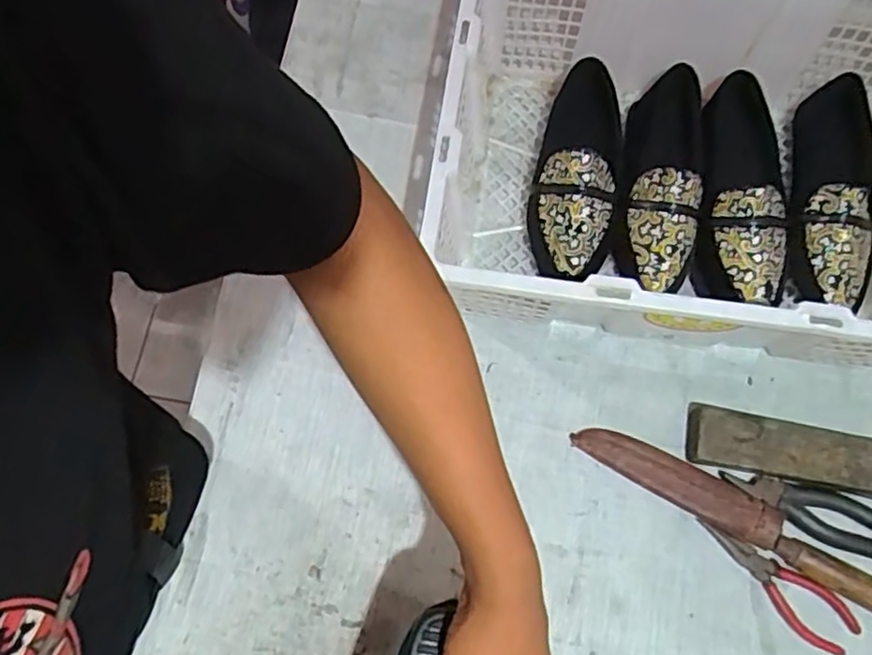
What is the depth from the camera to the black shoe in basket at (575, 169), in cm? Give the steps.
Edge pixels: (592, 57), (560, 279)
True size across the line of sight ≈ 22.7 cm
Size in the image = √((592 - 560)² + (279 - 57)²) = 224 px
Focal length ≈ 690 px
Distance from the camera = focal length × true size / size in the image = 690 × 22.7 / 224 = 69.9 cm
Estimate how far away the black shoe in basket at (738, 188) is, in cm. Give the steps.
Edge pixels: (752, 74), (735, 302)
True size across the line of sight ≈ 23.0 cm
Size in the image = √((752 - 735)² + (302 - 74)²) = 229 px
Distance from the camera = focal length × true size / size in the image = 690 × 23.0 / 229 = 69.3 cm
